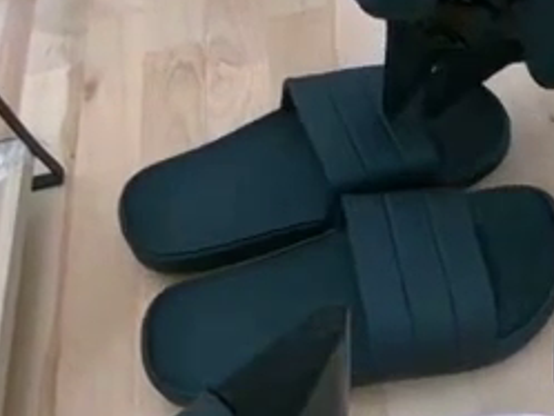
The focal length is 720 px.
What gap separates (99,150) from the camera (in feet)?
1.709

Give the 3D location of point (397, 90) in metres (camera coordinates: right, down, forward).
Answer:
(0.067, -0.065, 0.393)

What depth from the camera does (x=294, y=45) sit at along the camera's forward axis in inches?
20.73

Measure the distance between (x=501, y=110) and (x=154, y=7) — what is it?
29.5cm

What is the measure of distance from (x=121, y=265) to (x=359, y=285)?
0.176 m

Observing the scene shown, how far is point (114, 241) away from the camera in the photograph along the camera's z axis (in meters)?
0.478

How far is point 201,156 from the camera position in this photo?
454mm

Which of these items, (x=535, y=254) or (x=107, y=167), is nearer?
(x=535, y=254)

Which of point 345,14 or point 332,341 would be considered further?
point 345,14

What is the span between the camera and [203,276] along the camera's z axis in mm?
415

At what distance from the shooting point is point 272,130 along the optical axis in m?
0.454

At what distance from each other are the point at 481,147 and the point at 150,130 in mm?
234

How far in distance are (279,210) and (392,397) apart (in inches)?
4.89

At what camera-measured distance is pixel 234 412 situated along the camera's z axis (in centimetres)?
7.0

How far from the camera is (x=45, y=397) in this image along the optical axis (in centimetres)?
43.4

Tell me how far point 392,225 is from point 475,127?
0.307 feet

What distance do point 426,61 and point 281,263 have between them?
137 mm

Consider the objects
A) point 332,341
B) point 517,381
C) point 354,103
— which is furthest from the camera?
point 354,103

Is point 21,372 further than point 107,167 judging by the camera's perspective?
No

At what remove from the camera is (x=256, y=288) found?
402 mm

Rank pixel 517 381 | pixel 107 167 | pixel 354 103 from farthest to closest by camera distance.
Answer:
pixel 107 167
pixel 354 103
pixel 517 381

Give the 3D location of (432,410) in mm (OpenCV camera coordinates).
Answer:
(82, 107, 371)

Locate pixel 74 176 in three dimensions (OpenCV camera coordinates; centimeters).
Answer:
(-13.5, -2.1, 51.4)
